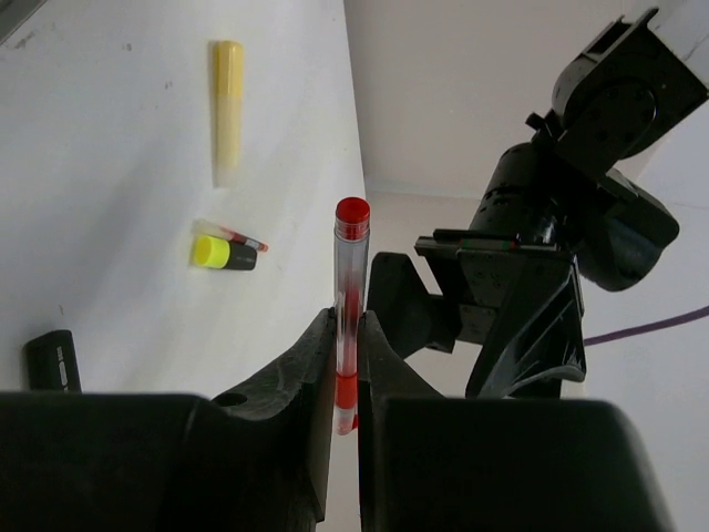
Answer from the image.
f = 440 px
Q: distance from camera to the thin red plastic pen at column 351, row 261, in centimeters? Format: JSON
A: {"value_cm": 12.0}
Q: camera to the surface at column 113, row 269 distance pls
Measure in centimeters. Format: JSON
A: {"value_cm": 28.1}
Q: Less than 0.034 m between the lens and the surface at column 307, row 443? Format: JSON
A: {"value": false}
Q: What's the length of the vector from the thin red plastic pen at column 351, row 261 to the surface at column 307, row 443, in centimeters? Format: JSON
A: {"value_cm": 6.0}
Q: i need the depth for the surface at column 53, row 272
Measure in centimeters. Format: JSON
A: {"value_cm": 23.8}
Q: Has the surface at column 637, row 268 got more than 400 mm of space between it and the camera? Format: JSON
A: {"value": false}
